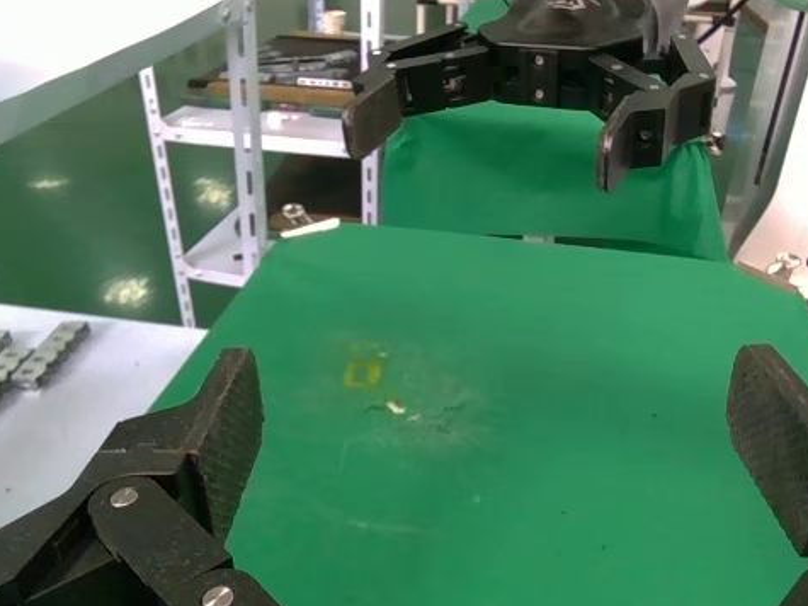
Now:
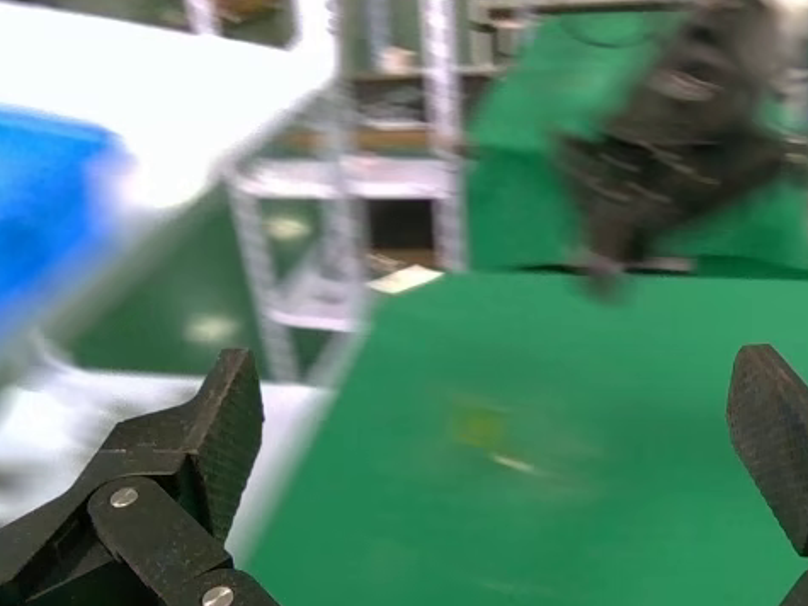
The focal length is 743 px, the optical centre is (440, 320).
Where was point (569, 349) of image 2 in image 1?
[470, 306]
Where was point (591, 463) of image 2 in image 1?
[478, 415]
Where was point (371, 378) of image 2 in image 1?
[266, 320]
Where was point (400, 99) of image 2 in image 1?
[330, 59]
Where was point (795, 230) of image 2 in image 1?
[709, 223]
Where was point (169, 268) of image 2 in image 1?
[81, 217]
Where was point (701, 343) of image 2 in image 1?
[600, 309]
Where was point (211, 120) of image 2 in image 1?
[106, 25]
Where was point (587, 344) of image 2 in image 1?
[489, 303]
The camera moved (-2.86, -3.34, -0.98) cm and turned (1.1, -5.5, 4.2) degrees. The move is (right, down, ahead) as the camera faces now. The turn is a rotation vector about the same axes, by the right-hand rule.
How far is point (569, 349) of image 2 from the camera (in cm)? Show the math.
In image 1: (470, 306)
Lens distortion: small
Without the rotation = (470, 306) rotated by (-1.1, 5.5, -4.2) degrees = (541, 315)
Parallax in y = 315 - 349 = -34 px
Pixels from centre = 315 - 320 = -5 px
Depth = (focal length × move down - pixels from centre × move ahead) / parallax = (743 × (-3.34) - (-5) × (-0.98)) / (-34) = (-2481.62 - 4.9) / (-34) = -2486.52 / (-34) = 73.1 cm
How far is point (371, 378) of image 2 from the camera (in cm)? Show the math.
In image 1: (266, 320)
Lens distortion: small
Without the rotation = (266, 320) rotated by (-1.1, 5.5, -4.2) degrees = (341, 344)
Parallax in y = 344 - 378 = -34 px
Pixels from centre = 344 - 320 = 24 px
Depth = (focal length × move down - pixels from centre × move ahead) / parallax = (743 × (-3.34) - 24 × (-0.98)) / (-34) = (-2481.62 - (-23.52)) / (-34) = -2458.1 / (-34) = 72.3 cm
